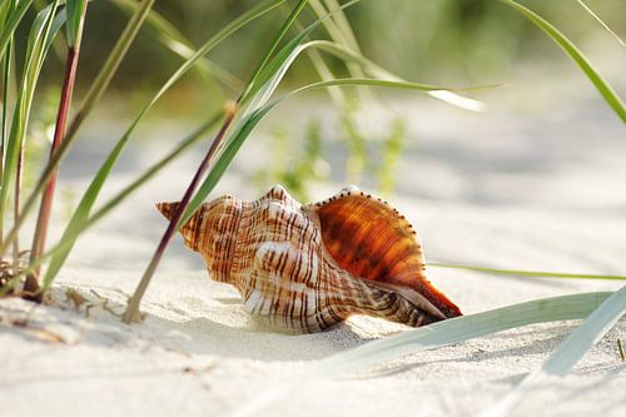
Input: In this picture, how far from the camera is the spot at pixel (418, 276)?
Output: Around 0.486 m.
Input: From this vantage point, how far off is the seashell?
Output: Around 0.473 m.
Input: How far is the green grass blade at pixel (435, 341) from where the picture was taken?
Output: Around 0.430 m.
Input: what depth is the reddish stem at pixel (53, 150) at
Output: Around 0.443 m.
Input: the depth at the spot at pixel (129, 313)?
Output: Around 0.430 m.
